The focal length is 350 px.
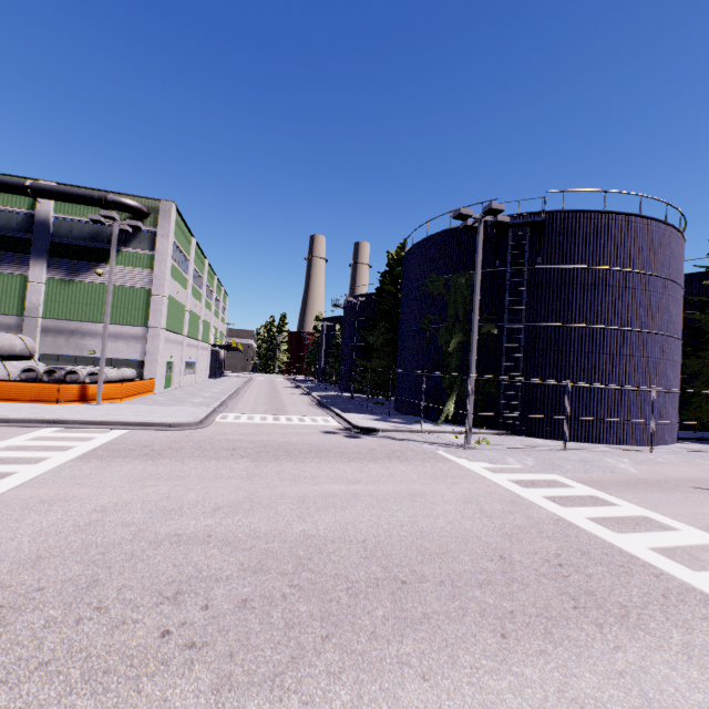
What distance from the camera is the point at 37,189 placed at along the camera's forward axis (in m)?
24.4

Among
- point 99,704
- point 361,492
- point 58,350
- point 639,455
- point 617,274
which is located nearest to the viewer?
point 99,704

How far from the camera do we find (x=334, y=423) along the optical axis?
1969cm

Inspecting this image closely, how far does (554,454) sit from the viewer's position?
14.8 m

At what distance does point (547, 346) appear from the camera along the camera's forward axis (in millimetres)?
18812

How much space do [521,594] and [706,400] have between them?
27.4 meters

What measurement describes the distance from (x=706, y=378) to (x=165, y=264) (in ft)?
130

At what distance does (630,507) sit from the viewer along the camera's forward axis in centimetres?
924

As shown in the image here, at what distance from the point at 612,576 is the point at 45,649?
25.5ft

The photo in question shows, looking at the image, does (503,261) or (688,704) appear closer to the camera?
(688,704)

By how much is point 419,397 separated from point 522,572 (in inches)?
696

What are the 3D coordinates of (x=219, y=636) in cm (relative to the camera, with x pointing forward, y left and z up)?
(400, 152, -318)

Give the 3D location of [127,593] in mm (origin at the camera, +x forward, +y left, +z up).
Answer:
(4609, 2946, -3104)

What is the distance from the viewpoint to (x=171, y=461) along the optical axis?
34.5 ft

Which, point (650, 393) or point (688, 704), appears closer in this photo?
point (688, 704)

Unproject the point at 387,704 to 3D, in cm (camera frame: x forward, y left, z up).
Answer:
(333, -31, -328)

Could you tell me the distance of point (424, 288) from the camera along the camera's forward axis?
23688 mm

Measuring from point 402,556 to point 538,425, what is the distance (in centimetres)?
1552

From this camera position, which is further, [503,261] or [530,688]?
[503,261]

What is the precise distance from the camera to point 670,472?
13.6 m

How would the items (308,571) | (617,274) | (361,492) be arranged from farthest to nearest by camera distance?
(617,274), (361,492), (308,571)

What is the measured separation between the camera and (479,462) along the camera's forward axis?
13.0m

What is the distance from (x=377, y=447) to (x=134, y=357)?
22.1m
